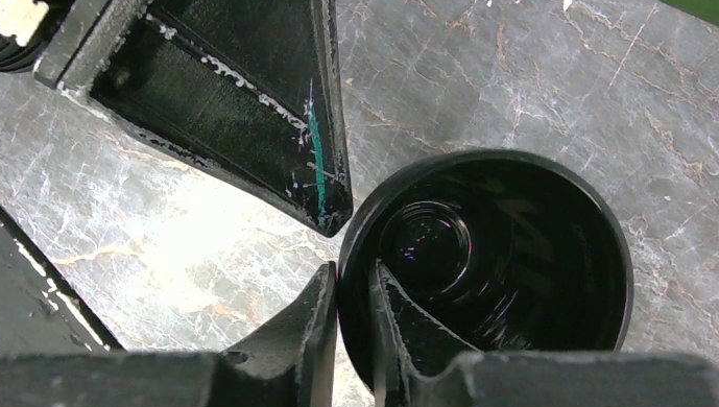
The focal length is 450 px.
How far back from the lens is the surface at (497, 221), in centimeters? Roughly 18.2 centimeters.
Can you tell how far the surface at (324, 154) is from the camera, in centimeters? The surface at (324, 154) sits about 12.9 centimeters away.
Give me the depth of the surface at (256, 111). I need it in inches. Close to 4.6 inches.
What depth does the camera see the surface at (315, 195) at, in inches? That's 5.3 inches.
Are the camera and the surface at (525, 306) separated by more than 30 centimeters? No.
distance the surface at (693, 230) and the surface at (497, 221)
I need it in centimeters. Estimated: 14.6 centimeters.
